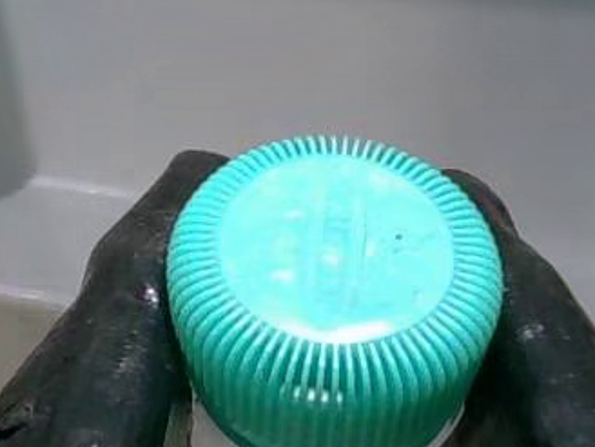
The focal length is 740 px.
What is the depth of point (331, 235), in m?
0.071
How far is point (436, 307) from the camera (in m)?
0.066
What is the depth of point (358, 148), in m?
0.079
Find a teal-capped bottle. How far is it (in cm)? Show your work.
Position in the image: (332, 269)
Opposite edges: (193, 385), (468, 385)
Span in the image = 468 − 193 = 275 px
True span ≈ 2.5 cm
Distance from the camera = focal length × true span / span in the image = 740 × 2.5 / 275 = 6.7 cm
